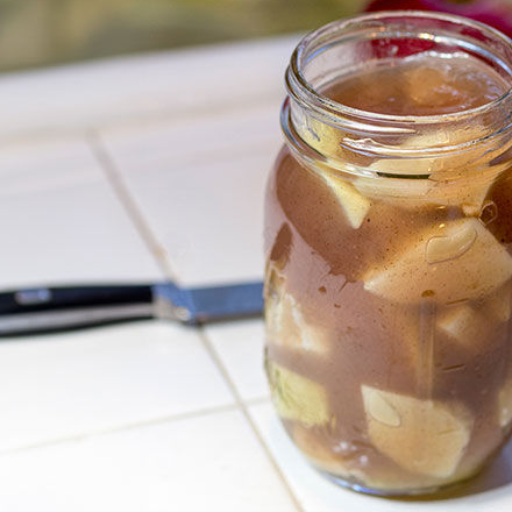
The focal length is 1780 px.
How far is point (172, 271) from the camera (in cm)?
64.3
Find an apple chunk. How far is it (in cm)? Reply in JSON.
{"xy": [445, 265], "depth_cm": 49.2}
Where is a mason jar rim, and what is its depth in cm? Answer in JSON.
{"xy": [382, 118], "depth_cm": 48.0}
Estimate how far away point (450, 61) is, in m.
0.528
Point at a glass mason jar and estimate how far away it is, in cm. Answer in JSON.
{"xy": [404, 249], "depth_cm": 49.0}
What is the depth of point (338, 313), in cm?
50.3
